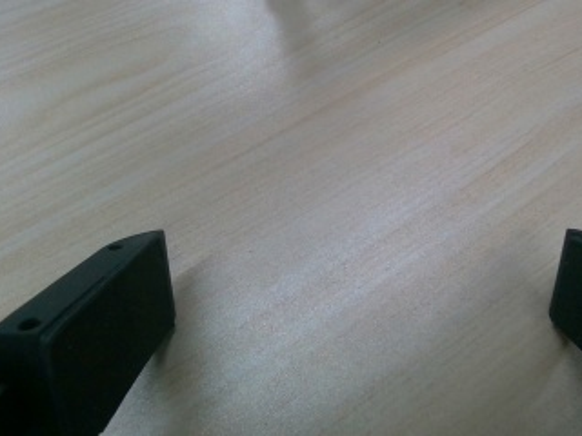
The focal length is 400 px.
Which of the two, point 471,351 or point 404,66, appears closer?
point 471,351

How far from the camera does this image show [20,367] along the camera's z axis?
5.8 cm

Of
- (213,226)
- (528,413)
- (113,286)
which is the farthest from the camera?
(213,226)

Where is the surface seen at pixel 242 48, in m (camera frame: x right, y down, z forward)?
(-0.020, -0.072, 0.169)

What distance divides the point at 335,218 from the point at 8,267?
0.108 metres

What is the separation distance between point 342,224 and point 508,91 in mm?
92

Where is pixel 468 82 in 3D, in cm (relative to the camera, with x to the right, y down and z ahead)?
(7.0, -5.4, 15.1)

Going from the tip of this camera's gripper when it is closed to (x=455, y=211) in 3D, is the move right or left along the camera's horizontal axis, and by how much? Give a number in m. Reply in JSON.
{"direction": "right", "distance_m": 0.037}

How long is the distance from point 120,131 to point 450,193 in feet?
0.409

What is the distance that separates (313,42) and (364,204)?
0.265 feet

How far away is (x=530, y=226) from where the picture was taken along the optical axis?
0.124m

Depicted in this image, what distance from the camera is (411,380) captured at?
109 millimetres

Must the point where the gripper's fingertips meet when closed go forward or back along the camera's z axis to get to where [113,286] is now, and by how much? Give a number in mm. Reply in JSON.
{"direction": "back", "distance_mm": 40}

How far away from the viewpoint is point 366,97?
151 millimetres

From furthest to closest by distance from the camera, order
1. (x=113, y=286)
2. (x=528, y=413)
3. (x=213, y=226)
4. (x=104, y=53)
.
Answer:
(x=104, y=53)
(x=213, y=226)
(x=528, y=413)
(x=113, y=286)

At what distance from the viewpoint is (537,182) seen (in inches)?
5.11

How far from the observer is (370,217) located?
128 mm

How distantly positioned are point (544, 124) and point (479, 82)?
0.097ft

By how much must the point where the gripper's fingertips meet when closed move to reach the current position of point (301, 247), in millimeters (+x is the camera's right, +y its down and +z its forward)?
(-15, 2, 13)

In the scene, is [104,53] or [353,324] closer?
[353,324]

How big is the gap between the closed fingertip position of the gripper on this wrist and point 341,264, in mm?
13

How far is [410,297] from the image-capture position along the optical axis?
119mm

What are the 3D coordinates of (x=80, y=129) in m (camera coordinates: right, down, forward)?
(-0.081, -0.034, 0.159)

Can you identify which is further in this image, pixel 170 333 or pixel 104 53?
pixel 104 53

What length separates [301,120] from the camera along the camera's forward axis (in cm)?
14.9

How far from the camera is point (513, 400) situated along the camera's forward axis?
105 millimetres

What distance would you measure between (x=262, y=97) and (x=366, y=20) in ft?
0.202
